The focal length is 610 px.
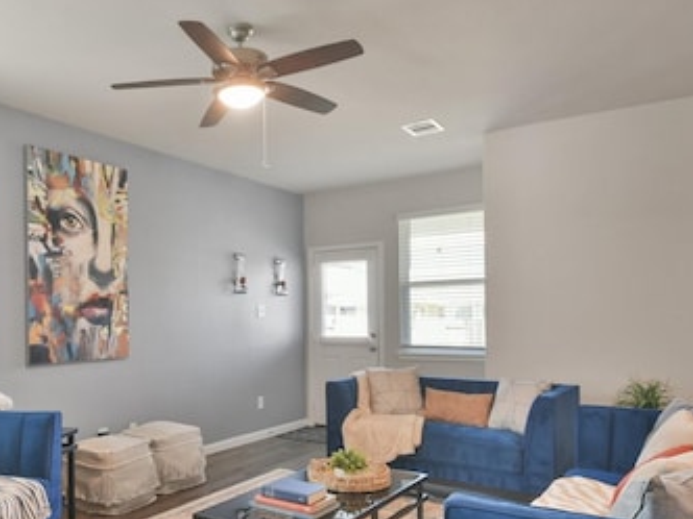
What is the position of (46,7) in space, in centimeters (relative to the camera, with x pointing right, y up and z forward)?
(-137, 116, 270)

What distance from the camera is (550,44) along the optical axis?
3629mm

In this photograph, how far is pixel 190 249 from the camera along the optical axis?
5.33 meters

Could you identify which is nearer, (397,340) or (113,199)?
(113,199)

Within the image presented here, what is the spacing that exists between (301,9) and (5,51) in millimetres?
1592

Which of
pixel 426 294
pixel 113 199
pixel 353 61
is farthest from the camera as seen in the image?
pixel 426 294

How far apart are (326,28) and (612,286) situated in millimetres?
2952

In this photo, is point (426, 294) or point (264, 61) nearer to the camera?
point (264, 61)

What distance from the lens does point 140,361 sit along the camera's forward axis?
4.67 meters

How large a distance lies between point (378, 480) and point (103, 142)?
3314 millimetres

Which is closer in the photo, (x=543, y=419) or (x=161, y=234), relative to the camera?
(x=543, y=419)

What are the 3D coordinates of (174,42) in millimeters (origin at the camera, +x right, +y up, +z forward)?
(-899, 1112, 3136)

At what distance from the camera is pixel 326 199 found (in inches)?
276

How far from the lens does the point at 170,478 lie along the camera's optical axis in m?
4.02

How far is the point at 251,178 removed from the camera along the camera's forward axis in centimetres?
619

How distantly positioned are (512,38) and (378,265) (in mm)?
3381

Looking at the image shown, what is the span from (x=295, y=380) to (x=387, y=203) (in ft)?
7.14

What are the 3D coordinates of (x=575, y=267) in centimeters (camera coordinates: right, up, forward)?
(165, -9, 494)

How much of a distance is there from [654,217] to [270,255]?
11.1 ft

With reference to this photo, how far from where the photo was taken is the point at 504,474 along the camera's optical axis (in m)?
3.98

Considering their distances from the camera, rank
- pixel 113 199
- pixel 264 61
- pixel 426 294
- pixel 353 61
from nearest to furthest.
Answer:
pixel 264 61
pixel 353 61
pixel 113 199
pixel 426 294

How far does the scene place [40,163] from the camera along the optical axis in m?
3.97

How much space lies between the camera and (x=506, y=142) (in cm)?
517
